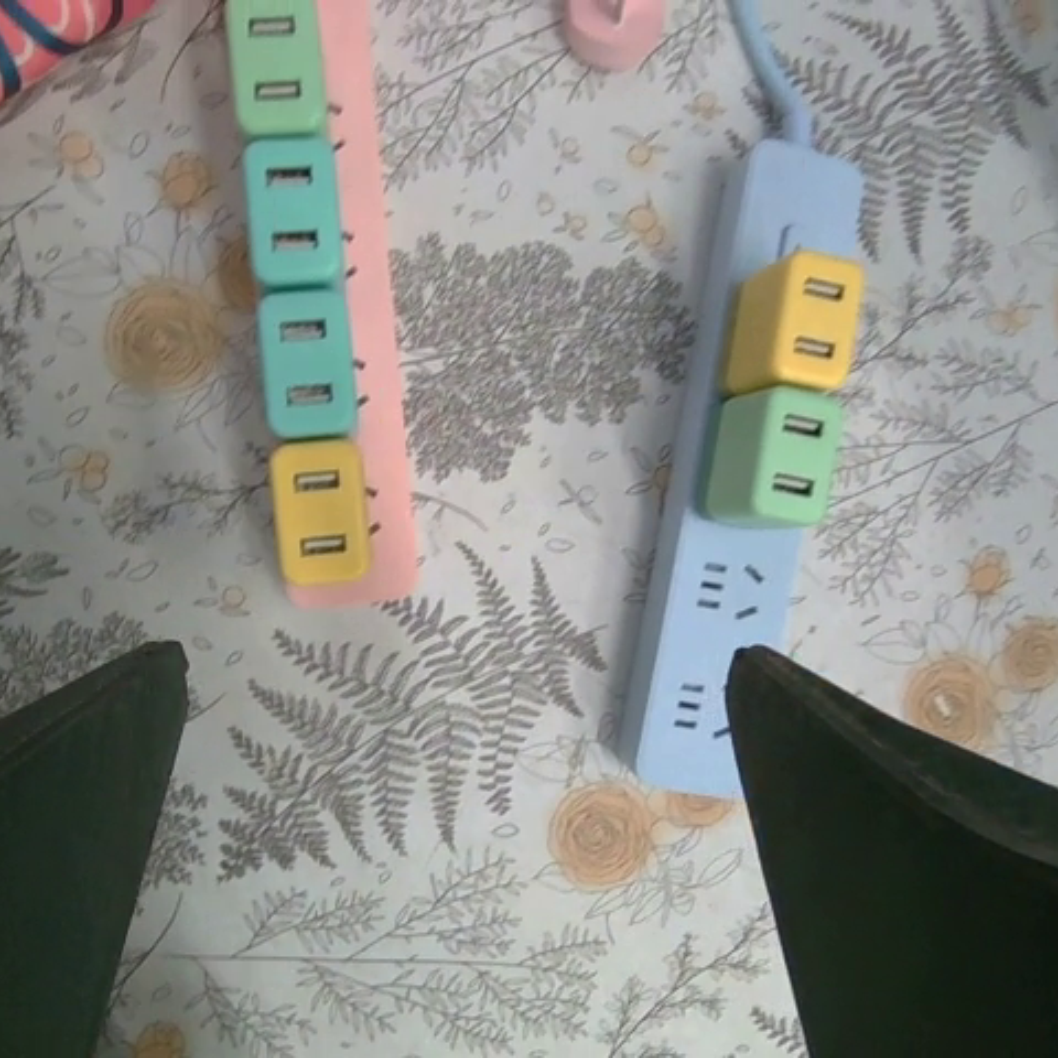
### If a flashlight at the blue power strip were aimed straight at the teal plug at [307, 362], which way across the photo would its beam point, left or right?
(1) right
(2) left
2

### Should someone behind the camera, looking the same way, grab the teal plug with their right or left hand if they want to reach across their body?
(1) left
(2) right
2

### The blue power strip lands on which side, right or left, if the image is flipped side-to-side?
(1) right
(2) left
2

